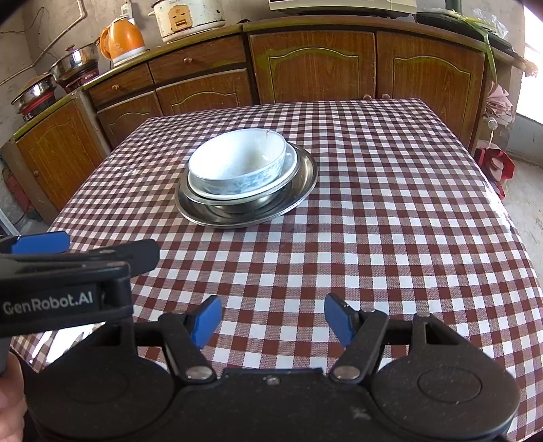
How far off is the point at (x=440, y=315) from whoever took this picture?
21.1 centimetres.
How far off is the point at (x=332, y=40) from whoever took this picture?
54.2 centimetres.
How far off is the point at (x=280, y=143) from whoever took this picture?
32.0 centimetres.
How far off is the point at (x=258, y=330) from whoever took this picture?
23.9 centimetres.
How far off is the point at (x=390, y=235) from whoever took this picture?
28.8 centimetres.
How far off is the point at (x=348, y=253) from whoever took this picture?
28.1 centimetres.
